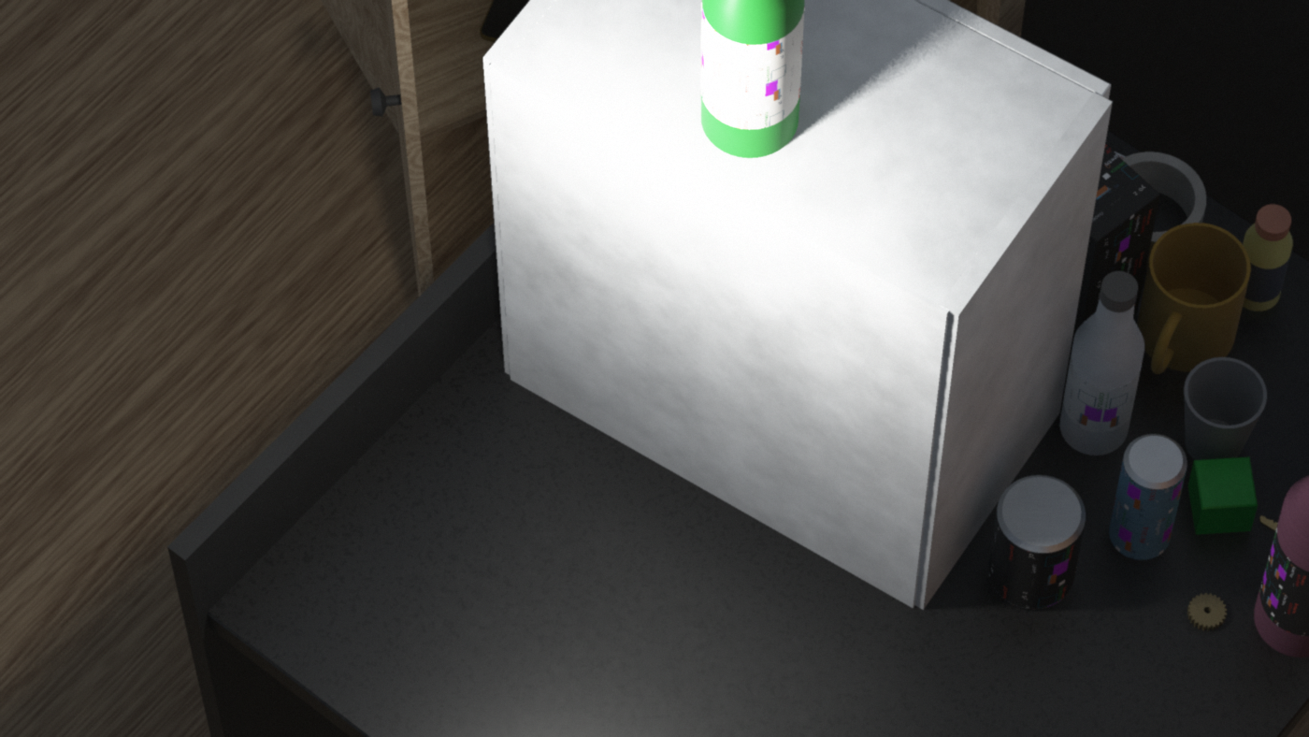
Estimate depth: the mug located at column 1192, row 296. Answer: The photo places the mug located at column 1192, row 296 at a depth of 11.7 feet.
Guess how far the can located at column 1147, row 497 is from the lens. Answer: The distance between the camera and the can located at column 1147, row 497 comes out to 10.9 feet.
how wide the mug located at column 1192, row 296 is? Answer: In reality, the mug located at column 1192, row 296 is 0.3 feet wide.
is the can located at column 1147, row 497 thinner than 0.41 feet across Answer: Yep
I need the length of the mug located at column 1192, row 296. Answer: The true length of the mug located at column 1192, row 296, not its pixel size, is 0.4 feet.
